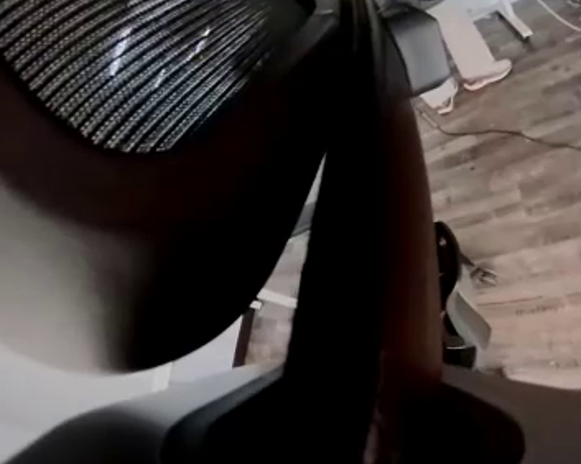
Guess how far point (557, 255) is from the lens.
around 56.3 cm

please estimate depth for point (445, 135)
around 118.9 cm

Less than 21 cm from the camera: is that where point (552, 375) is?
nope

